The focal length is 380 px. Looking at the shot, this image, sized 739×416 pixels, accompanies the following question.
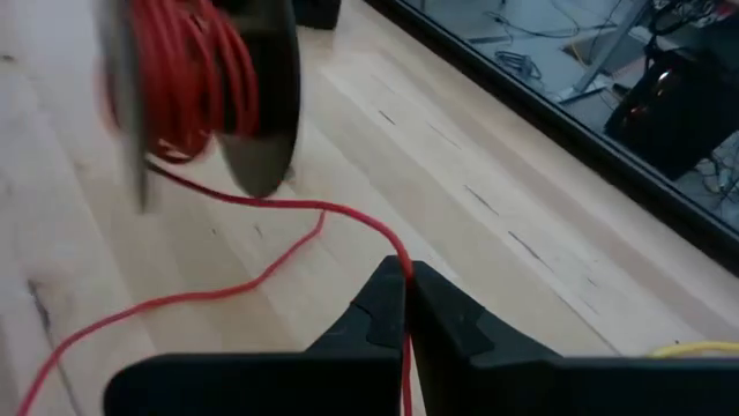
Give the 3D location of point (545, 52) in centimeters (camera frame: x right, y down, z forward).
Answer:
(125.4, -113.2, 267.4)

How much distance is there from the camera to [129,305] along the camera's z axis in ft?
0.473

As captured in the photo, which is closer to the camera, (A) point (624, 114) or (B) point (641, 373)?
(B) point (641, 373)

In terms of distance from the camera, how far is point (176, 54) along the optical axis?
0.293ft

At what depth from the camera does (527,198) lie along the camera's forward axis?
0.836ft

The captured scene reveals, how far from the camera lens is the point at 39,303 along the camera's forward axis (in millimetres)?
137

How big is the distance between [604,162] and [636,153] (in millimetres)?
2109

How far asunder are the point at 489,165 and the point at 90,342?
24.4 centimetres

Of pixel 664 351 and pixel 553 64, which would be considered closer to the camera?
pixel 664 351

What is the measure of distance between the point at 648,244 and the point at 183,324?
0.941 ft

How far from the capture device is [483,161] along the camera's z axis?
27.1cm

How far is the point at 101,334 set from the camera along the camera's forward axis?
5.32 inches

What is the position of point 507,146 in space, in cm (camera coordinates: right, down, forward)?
(10.7, -5.0, 29.3)

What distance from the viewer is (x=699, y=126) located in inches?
68.70

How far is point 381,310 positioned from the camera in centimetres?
7.3

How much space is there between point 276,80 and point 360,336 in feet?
0.218

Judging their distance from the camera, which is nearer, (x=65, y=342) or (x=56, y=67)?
(x=65, y=342)
